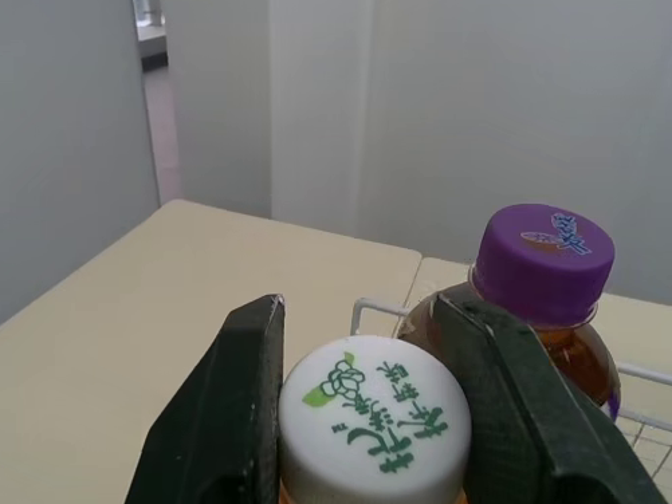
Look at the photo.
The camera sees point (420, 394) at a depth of 8.0 centimeters.
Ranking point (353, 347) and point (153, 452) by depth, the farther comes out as point (353, 347).
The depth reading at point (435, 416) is 7.8 centimeters.
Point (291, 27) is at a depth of 74.6 centimeters.
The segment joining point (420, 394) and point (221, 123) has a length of 78.4 centimeters.
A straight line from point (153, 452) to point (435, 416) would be 4.0 centimeters long.
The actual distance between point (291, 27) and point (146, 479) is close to 77.0 centimeters.
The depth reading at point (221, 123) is 81.0 centimeters.
